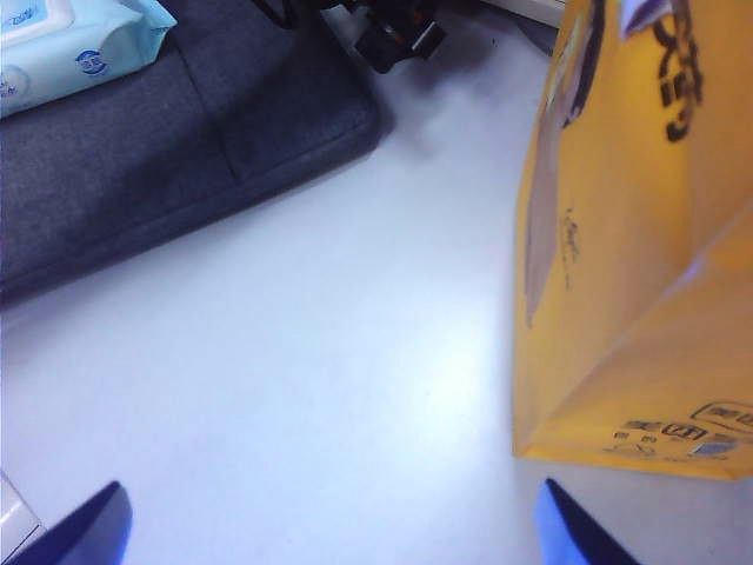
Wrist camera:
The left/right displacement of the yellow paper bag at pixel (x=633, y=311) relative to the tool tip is 5 cm to the right.
